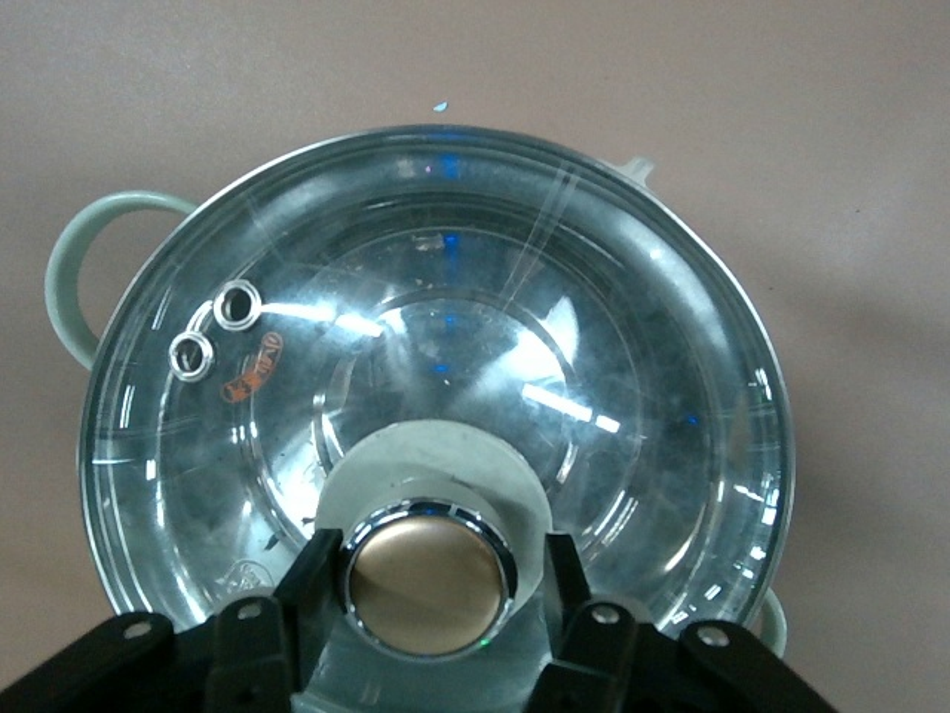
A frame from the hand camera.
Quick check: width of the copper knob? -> 1.5 inches, roughly.
